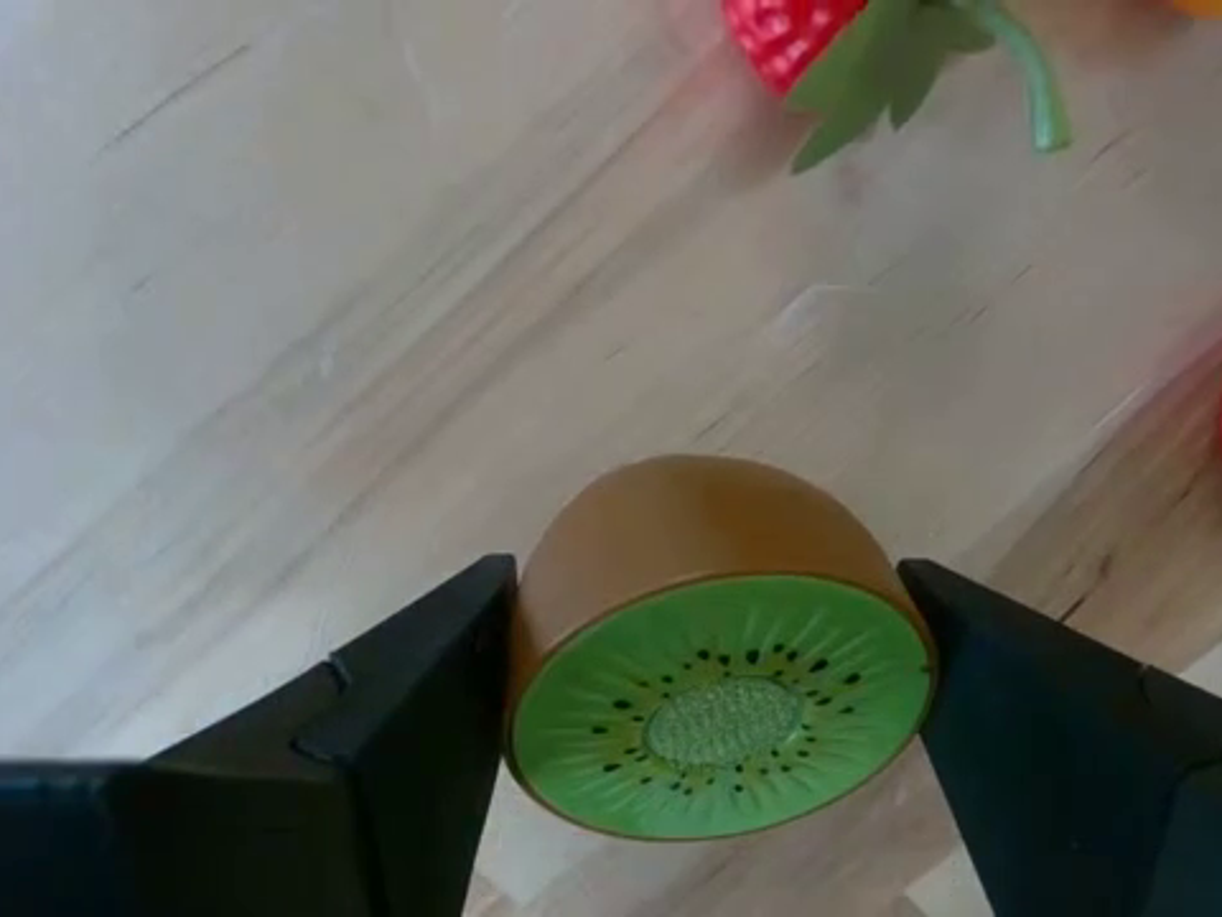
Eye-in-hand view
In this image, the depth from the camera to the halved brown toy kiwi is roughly 8.6 cm.
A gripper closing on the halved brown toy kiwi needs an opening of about 4.5 cm.
